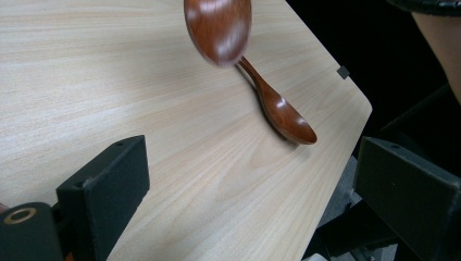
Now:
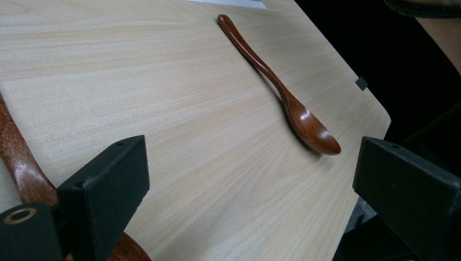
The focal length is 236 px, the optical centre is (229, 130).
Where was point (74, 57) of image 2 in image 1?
[16, 44]
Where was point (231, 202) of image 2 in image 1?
[196, 196]
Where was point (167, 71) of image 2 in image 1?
[129, 60]
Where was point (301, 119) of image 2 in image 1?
[277, 109]
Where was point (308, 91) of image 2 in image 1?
[286, 81]
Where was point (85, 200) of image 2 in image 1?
on the gripper
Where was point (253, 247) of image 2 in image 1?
[220, 242]
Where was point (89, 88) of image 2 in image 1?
[35, 79]
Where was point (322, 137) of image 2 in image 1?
[299, 127]
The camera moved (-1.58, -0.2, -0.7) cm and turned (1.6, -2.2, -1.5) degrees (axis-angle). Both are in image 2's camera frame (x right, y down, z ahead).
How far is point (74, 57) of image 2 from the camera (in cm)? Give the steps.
Same point in image 1: (16, 44)
Lens distortion: small
Corrected for the turn = (16, 44) rotated by (-1.6, 2.2, 1.5) degrees = (36, 49)
Shift in x = 36 − 74 = -38 px
Pixels from centre = 36 − 229 = -193 px
Depth = (focal length × move right − pixels from centre × move ahead) / shift = (236 × (-1.58) − (-193) × (-0.7)) / (-38) = (-372.88 − 135.1) / (-38) = -507.98 / (-38) = 13.4 cm
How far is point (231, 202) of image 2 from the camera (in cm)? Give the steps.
Same point in image 1: (196, 196)
Lens distortion: small
Corrected for the turn = (196, 196) rotated by (-1.6, 2.2, 1.5) degrees = (203, 202)
Shift in x = 203 − 231 = -28 px
Pixels from centre = 203 − 229 = -26 px
Depth = (focal length × move right − pixels from centre × move ahead) / shift = (236 × (-1.58) − (-26) × (-0.7)) / (-28) = (-372.88 − 18.2) / (-28) = -391.08 / (-28) = 14.0 cm
